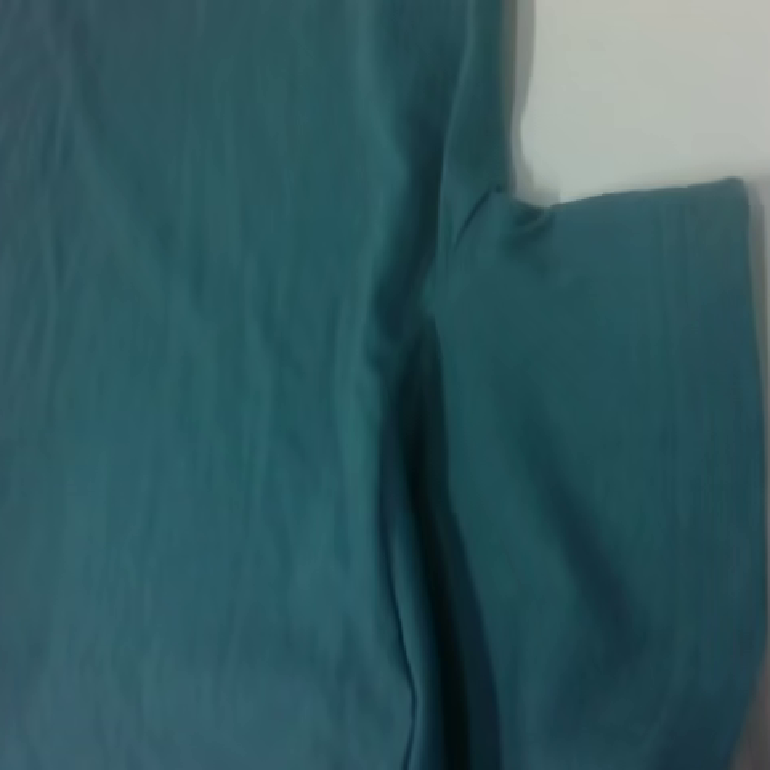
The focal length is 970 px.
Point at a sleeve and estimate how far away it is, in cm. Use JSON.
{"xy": [595, 440], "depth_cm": 24.7}
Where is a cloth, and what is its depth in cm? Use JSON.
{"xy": [295, 449], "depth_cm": 31.0}
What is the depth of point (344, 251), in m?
0.320
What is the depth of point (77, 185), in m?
0.445
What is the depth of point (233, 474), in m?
0.326
